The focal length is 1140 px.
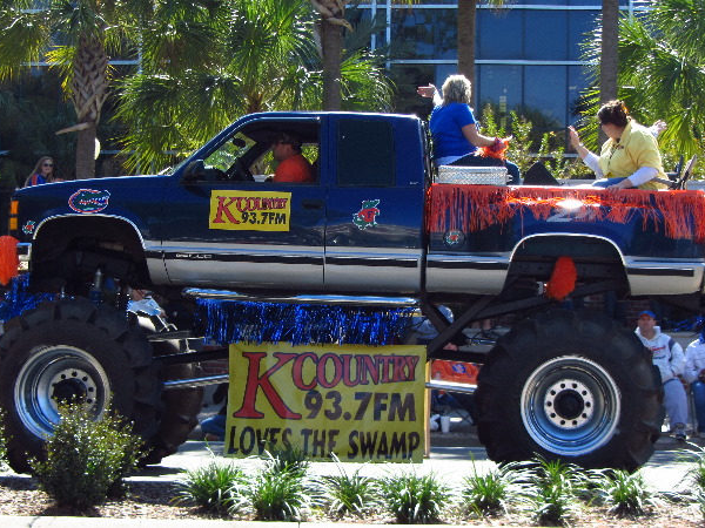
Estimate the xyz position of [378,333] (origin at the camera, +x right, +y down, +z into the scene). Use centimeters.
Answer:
(20, 52, 846)

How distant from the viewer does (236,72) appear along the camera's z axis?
1601 centimetres

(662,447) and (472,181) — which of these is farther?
(662,447)

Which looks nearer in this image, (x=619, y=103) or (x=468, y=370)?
(x=619, y=103)

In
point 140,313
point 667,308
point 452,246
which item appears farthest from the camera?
point 667,308

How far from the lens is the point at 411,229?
8.22m

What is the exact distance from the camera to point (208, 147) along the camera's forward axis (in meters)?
8.63

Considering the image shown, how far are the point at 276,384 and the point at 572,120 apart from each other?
26.8 metres

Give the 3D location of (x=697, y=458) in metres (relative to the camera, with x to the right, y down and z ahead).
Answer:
(2.35, 1.32, 7.77)

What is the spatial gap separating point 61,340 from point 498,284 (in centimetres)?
321

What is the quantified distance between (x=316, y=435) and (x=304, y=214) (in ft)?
5.33

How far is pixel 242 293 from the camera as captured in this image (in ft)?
28.1

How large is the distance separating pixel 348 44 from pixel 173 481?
22934 millimetres

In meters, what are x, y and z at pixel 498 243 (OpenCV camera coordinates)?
(1.05, -0.15, 8.18)

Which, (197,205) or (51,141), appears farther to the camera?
(51,141)

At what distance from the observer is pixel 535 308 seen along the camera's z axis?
29.4ft

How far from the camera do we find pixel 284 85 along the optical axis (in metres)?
16.5

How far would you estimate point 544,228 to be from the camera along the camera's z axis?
8161 millimetres

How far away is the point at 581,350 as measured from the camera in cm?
807

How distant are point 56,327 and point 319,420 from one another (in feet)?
6.66

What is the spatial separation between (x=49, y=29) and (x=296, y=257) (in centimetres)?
907

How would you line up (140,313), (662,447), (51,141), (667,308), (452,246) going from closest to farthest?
(452,246)
(140,313)
(662,447)
(667,308)
(51,141)

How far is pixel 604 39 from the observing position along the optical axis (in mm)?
16214
